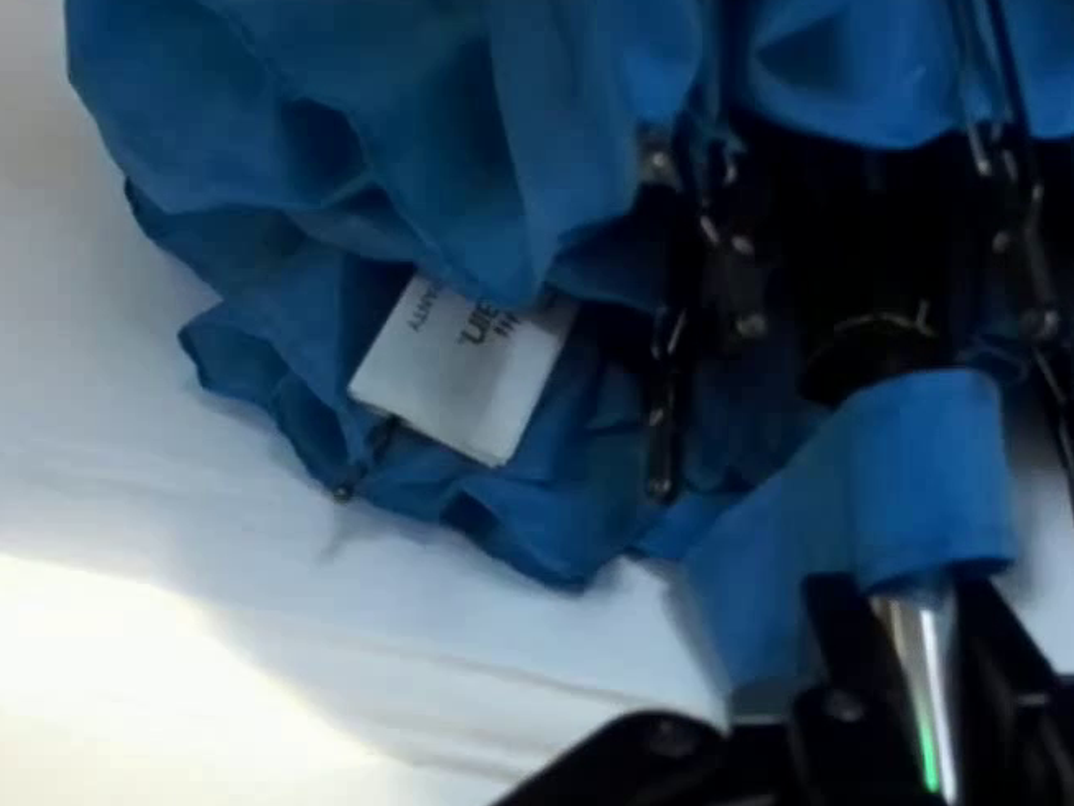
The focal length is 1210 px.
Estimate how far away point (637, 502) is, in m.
0.203
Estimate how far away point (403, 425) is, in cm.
19.8
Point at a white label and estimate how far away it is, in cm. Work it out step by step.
Pixel: (453, 372)
Opposite edges: (390, 314), (542, 389)
Size in the image = √((542 − 390)² + (389 − 314)²) = 169 px
True size ≈ 2.7 cm
Depth = focal length × true size / size in the image = 1210 × 2.7 / 169 = 19.3 cm
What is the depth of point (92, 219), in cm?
26.4
